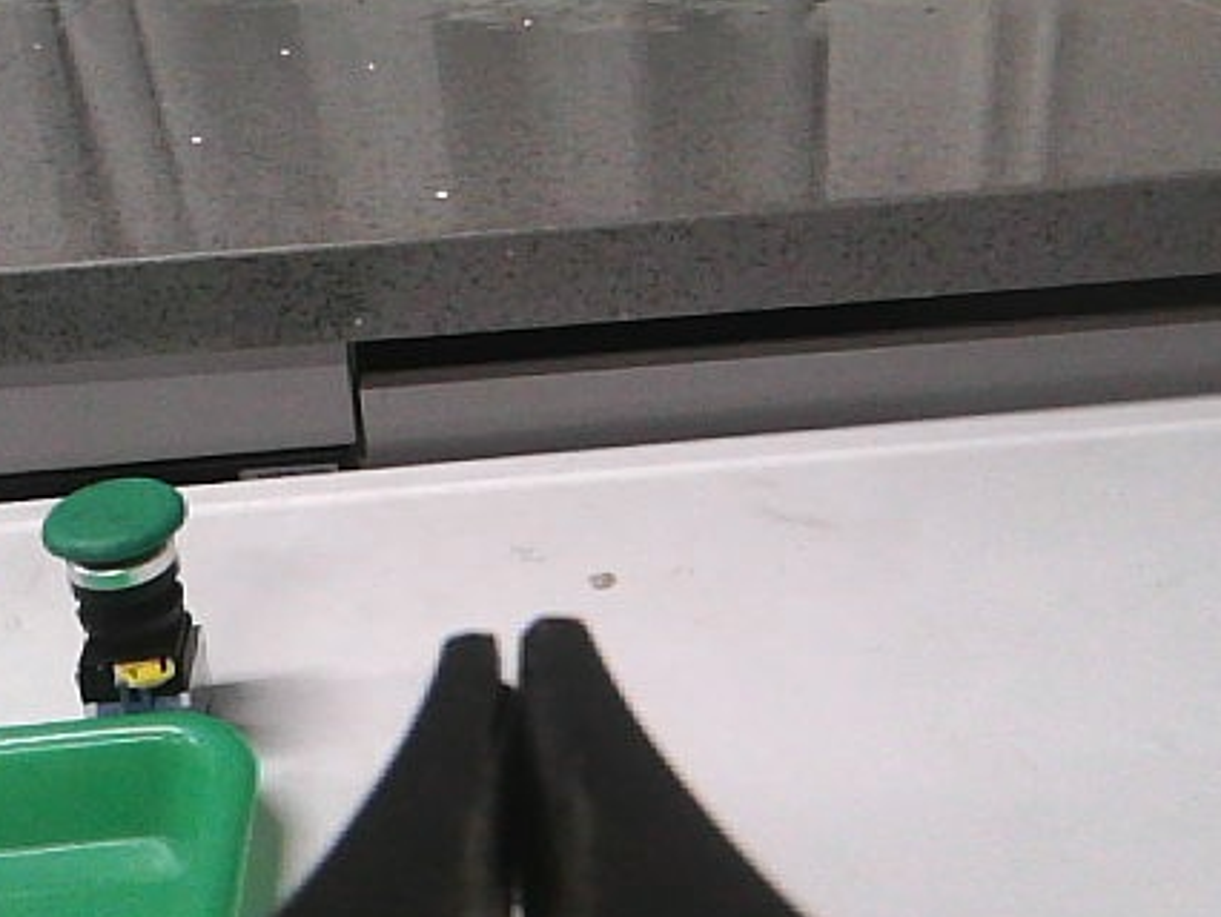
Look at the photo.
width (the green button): 3.7 centimetres.
